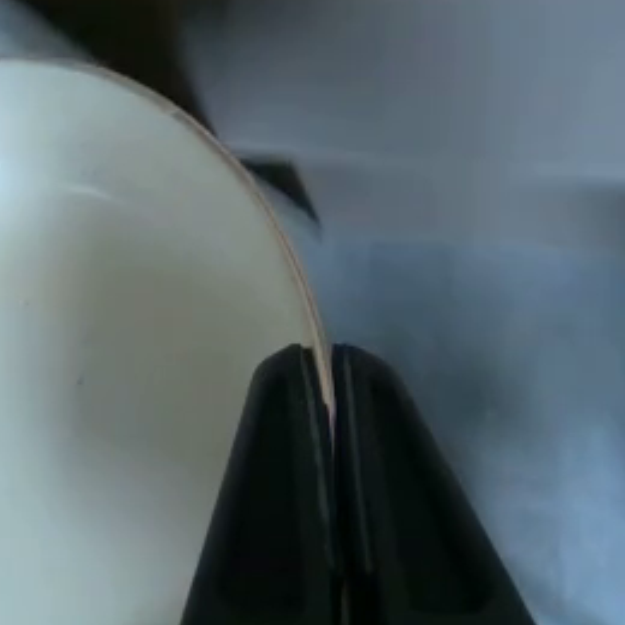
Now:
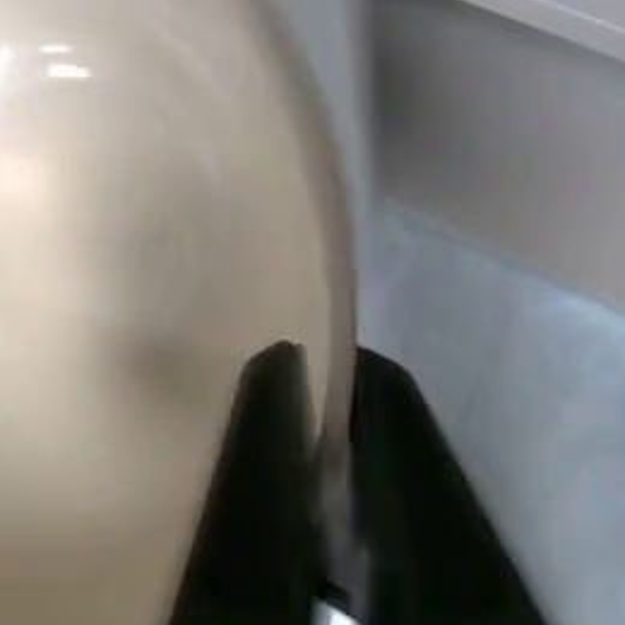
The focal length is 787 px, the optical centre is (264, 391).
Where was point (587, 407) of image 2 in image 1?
[528, 311]
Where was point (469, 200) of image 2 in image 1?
[384, 203]
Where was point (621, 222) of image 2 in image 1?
[490, 186]
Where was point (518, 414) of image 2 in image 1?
[480, 331]
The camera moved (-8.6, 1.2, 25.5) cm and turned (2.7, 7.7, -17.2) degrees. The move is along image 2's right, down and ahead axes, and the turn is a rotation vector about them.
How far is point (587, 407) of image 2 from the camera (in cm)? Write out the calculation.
Same point in image 1: (528, 311)
Lens distortion: small
Without the rotation = (528, 311) rotated by (-2.7, -7.7, 17.2) degrees = (422, 413)
Parallax in x = 422 - 587 = -165 px
Pixels from centre = 422 - 264 = 158 px
Depth = (focal length * move right - pixels from centre * move ahead) / parallax = (787 * (-8.6) - 158 * 25.5) / (-165) = (-6768.2 - 4029) / (-165) = -10797.2 / (-165) = 65.4 cm
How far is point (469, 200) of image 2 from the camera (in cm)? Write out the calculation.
Same point in image 1: (384, 203)
Lens distortion: small
Without the rotation = (384, 203) rotated by (-2.7, -7.7, 17.2) degrees = (322, 271)
Parallax in x = 322 - 469 = -147 px
Pixels from centre = 322 - 264 = 58 px
Depth = (focal length * move right - pixels from centre * move ahead) / parallax = (787 * (-8.6) - 58 * 25.5) / (-147) = (-6768.2 - 1479) / (-147) = -8247.2 / (-147) = 56.1 cm
